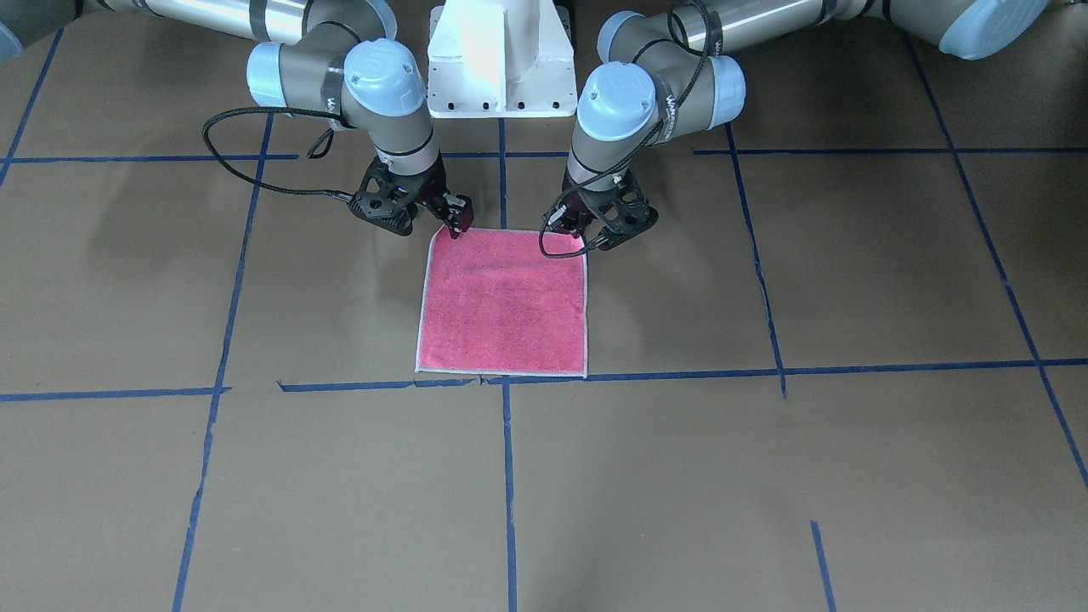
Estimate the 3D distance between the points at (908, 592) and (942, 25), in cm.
70.3
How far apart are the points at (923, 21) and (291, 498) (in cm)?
100.0
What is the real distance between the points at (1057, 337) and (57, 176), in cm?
157.5
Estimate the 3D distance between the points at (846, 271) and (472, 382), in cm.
60.7
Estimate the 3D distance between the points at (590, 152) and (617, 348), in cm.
30.7
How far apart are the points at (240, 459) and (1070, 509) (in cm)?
110.5
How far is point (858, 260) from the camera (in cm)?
93.7
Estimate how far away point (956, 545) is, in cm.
76.7
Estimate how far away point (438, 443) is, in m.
0.80
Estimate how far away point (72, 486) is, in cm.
75.1
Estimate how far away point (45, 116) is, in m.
0.98
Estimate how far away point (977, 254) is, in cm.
95.7
